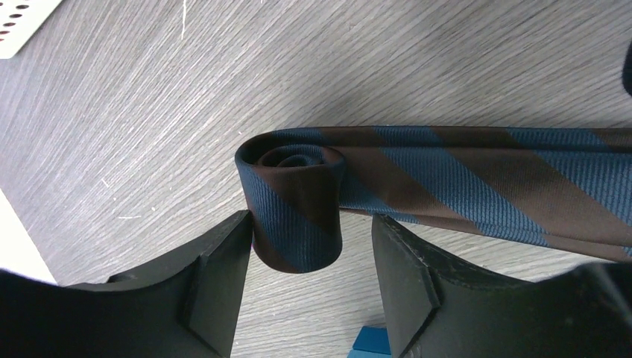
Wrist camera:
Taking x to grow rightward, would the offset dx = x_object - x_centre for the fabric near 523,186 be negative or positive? positive
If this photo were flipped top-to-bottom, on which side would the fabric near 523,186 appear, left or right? right
